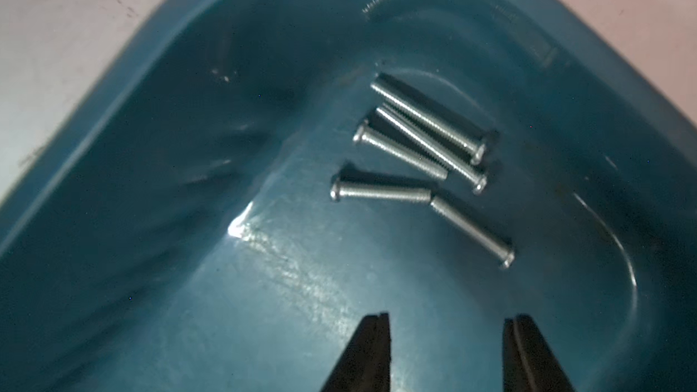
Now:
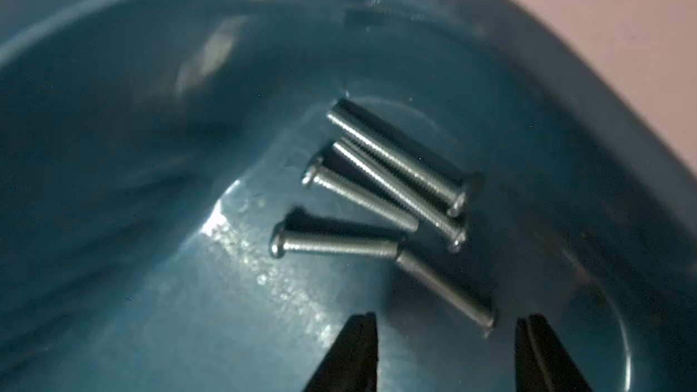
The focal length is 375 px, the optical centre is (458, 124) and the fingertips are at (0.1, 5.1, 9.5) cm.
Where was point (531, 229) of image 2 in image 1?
[543, 175]
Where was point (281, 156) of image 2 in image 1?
[335, 122]
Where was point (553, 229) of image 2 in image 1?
[562, 176]
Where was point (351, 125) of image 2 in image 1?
[390, 92]
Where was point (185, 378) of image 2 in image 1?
[253, 315]
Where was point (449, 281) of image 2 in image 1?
[474, 223]
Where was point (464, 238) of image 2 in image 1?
[485, 183]
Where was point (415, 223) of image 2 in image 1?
[444, 172]
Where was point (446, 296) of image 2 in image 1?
[472, 234]
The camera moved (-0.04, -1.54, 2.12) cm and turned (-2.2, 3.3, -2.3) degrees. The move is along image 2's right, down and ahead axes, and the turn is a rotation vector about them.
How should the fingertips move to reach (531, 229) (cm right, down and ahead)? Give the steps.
Same point in image 1: (543, 175)
Lens distortion: small
With the camera's turn undone = (543, 175) rotated by (2.2, -3.3, 2.3) degrees = (518, 163)
Shift in y = 163 - 229 = -66 px
Pixels from centre = 163 - 124 = 39 px
Depth = (focal length * move down - pixels from centre * move ahead) / shift = (375 * (-1.54) - 39 * 2.12) / (-66) = (-577.5 - 82.68) / (-66) = -660.18 / (-66) = 10.0 cm
Right of the camera ~ 2.0 cm
Down from the camera ~ 2.6 cm
From the fingertips = (right, down, depth) - fingertips = (2.0, 2.6, 10.0) - (0.1, 5.1, 9.5) = (1.9, -2.5, 0.5) cm
Would the fingertips close on that exact spot? no
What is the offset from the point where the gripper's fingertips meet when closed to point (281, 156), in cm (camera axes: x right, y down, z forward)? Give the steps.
Same point in image 1: (335, 122)
Lens distortion: small
With the camera's turn undone = (335, 122) rotated by (2.2, -3.3, 2.3) degrees = (311, 102)
Shift in y = 102 - 156 = -54 px
Pixels from centre = 102 - 124 = -22 px
Depth = (focal length * move down - pixels from centre * move ahead) / shift = (375 * (-1.54) - (-22) * 2.12) / (-54) = (-577.5 - (-46.64)) / (-54) = -530.86 / (-54) = 9.8 cm
Right of the camera = (x - centre x) * depth / focal length = (281 - 458) * 9.8 / 375 = -4.6 cm
Down from the camera = (y - centre y) * depth / focal length = (156 - 124) * 9.8 / 375 = 0.8 cm
From the fingertips = (right, down, depth) - fingertips = (-4.6, 0.8, 9.8) - (0.1, 5.1, 9.5) = (-4.7, -4.3, 0.3) cm
Would the fingertips close on that exact spot? no
